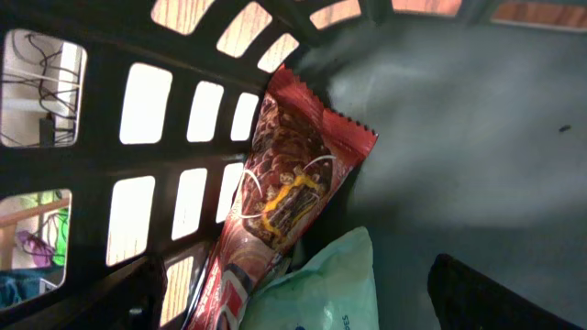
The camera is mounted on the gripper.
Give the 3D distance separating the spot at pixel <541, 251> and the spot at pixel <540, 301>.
approx. 2.0 cm
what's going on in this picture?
a close-up look into a dark plastic basket with slotted sides, with a couple of shiny packets lying against one side and some cables visible outside it.
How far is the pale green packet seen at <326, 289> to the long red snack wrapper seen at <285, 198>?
approx. 4.1 cm
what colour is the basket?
black or dark grey
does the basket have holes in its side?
yes, it does
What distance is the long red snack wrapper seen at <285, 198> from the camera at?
approx. 12.7 cm
